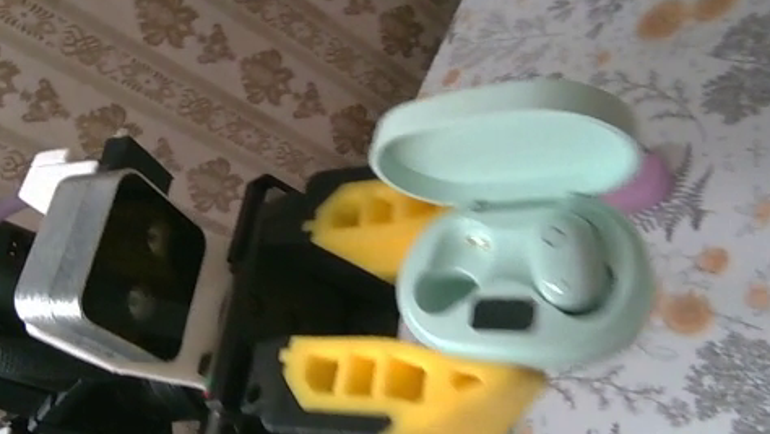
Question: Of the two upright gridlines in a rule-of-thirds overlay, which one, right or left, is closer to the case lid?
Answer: right

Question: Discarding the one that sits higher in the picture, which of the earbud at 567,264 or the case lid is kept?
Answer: the earbud

